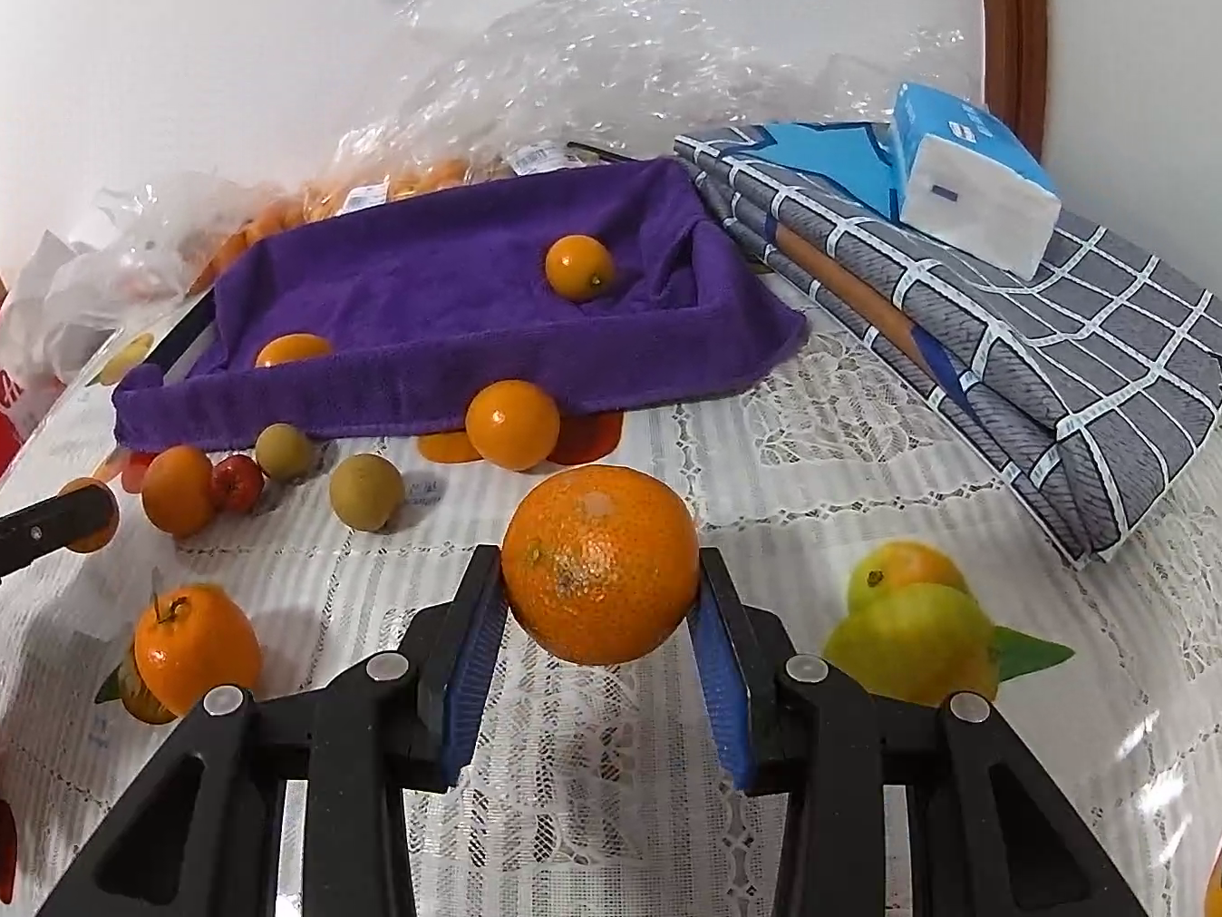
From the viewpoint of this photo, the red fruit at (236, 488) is 192 mm away.
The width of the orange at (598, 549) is 38 mm.
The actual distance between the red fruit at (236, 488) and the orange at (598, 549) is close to 175 mm.
